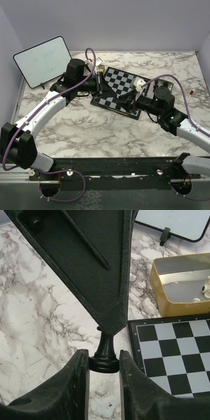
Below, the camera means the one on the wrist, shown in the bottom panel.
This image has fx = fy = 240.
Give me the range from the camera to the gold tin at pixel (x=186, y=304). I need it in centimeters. That's 40.3 cm.
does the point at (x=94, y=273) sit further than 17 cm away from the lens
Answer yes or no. No
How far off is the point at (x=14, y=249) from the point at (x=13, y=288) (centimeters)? Roughly 12.1 cm in a straight line.
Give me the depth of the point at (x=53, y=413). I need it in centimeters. Looks like 5.7 cm.
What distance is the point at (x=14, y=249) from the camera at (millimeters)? The depth is 561 mm.
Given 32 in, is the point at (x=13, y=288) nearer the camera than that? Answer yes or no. Yes
